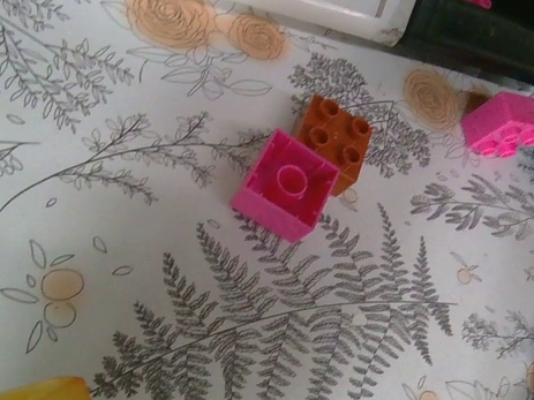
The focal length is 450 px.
1. Were the photo printed and hung upside down on a wall, which of the pink brick at (284, 193) or the magenta brick at (510, 121) would be seen nearer the ceiling?
[A] the magenta brick
[B] the pink brick
[B] the pink brick
2. If the magenta brick at (510, 121) were in the middle of the frame, which direction, left or right, would the camera turn to put the orange-brown lego at (338, 135) there instead?
[A] left
[B] right
[A] left
3. Which direction, left or right in the image, do you nudge the pink brick at (284, 193) to move it nearer the magenta brick at (510, 121)?
[A] left
[B] right
[B] right
